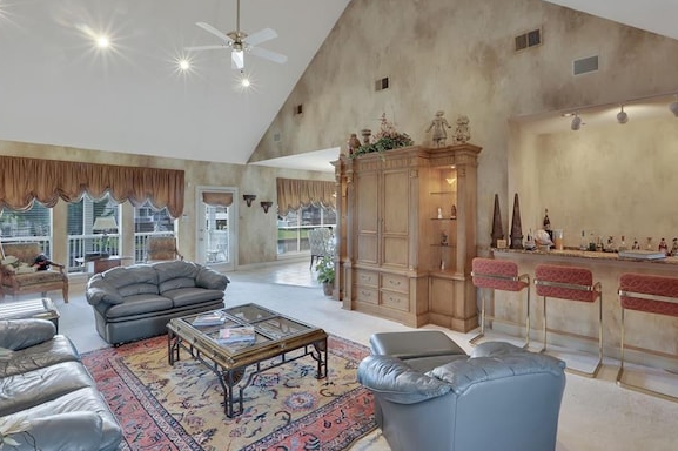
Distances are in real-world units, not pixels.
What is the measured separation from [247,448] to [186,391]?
1004 millimetres

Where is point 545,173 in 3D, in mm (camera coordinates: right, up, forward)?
(3089, 783, 5367)

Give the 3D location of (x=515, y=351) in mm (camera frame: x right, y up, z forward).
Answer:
(984, -703, 2018)

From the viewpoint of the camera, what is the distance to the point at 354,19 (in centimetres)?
635

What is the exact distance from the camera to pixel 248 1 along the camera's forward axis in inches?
220

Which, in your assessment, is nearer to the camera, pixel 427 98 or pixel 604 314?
pixel 604 314

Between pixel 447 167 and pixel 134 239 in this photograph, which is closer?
pixel 447 167

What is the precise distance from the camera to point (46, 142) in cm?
645

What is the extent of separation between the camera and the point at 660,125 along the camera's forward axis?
450 cm

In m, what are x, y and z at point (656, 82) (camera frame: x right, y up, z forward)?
(3.11, 1.40, 3.50)

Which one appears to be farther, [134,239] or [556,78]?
[134,239]

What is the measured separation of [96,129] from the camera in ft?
21.6

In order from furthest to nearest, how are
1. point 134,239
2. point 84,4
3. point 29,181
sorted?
1. point 134,239
2. point 29,181
3. point 84,4

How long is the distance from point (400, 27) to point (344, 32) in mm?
1297

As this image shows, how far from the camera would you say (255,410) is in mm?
2834

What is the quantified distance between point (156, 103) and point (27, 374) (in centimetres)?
533

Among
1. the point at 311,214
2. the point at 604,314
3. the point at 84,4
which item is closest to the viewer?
the point at 604,314

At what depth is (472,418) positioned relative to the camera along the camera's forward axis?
66.1 inches

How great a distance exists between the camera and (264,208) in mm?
9722

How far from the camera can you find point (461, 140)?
4.71 metres

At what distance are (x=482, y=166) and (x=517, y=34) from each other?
5.35ft

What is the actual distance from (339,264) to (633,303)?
155 inches

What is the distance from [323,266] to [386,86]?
3.42 metres
